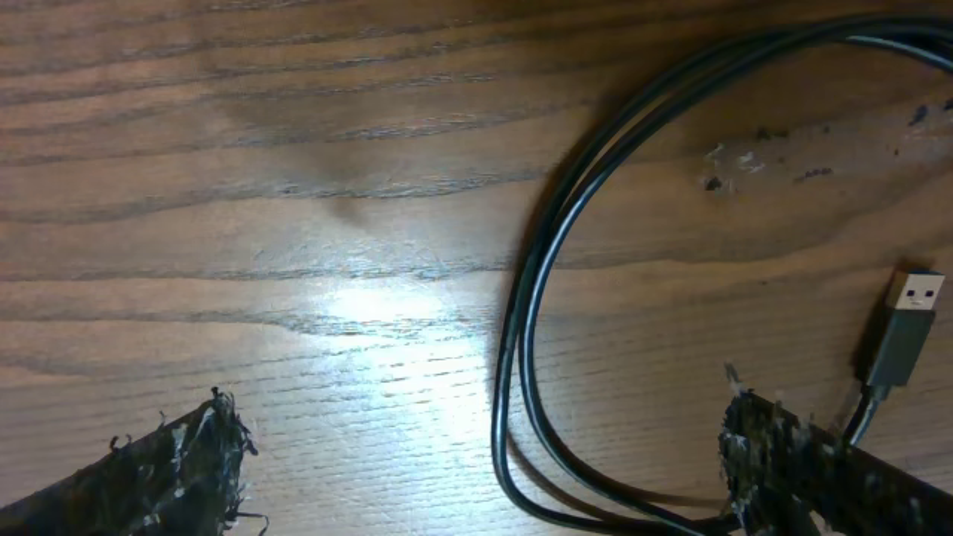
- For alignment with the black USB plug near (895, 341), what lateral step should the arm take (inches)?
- Right by 5.3 inches.
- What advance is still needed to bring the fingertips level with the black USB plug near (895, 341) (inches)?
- About 2.3 inches.
